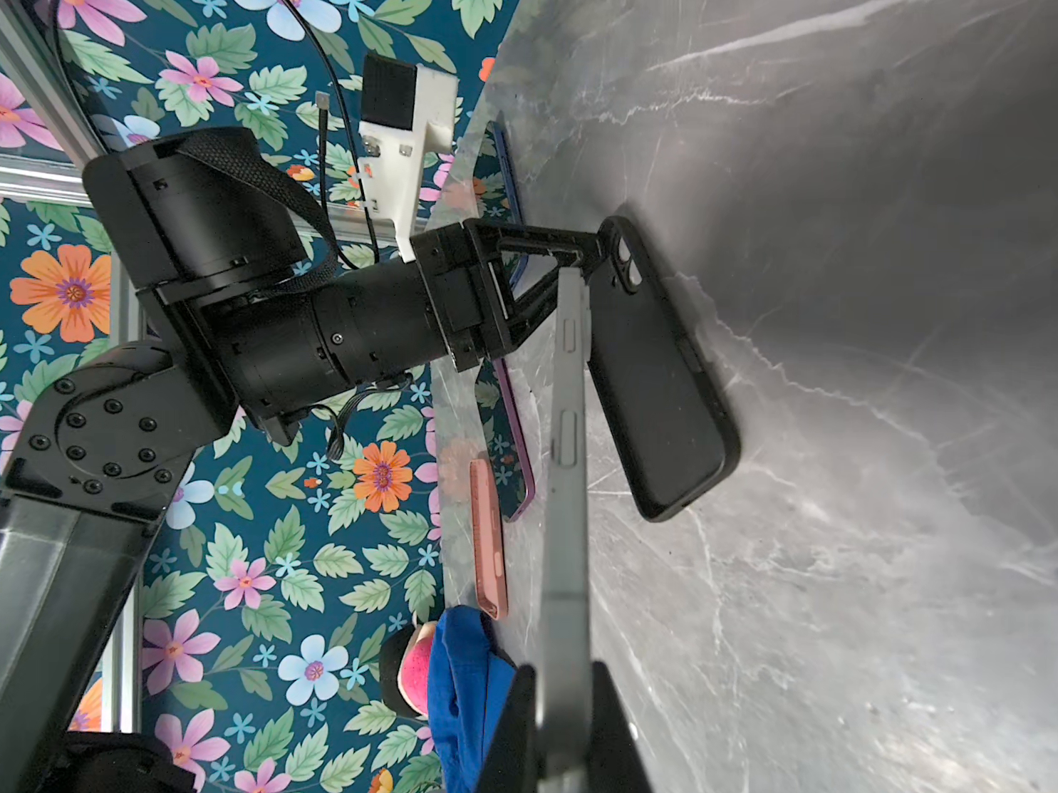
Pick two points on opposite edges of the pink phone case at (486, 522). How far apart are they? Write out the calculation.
Physical span ~ 15.5 cm
Endpoints: (482, 459), (493, 618)
Apparent span = sqrt((493 - 482)**2 + (618 - 459)**2) = 159 px
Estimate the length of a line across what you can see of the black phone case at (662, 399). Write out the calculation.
Physical span ~ 15.2 cm
Endpoints: (602, 224), (696, 497)
Apparent span = sqrt((696 - 602)**2 + (497 - 224)**2) = 289 px
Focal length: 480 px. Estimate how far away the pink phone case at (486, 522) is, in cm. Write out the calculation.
Distance = focal length * physical span / apparent span = 480 * 15.5 / 159 = 46.8 cm
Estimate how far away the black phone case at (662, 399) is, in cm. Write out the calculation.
Distance = focal length * physical span / apparent span = 480 * 15.2 / 289 = 25.2 cm
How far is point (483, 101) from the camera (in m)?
0.486
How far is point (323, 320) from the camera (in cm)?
22.9
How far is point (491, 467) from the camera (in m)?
0.463
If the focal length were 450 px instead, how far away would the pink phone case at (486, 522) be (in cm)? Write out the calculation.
Distance = focal length * physical span / apparent span = 450 * 15.5 / 159 = 43.9 cm
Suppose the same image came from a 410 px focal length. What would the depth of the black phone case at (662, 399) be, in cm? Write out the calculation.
Distance = focal length * physical span / apparent span = 410 * 15.2 / 289 = 21.6 cm
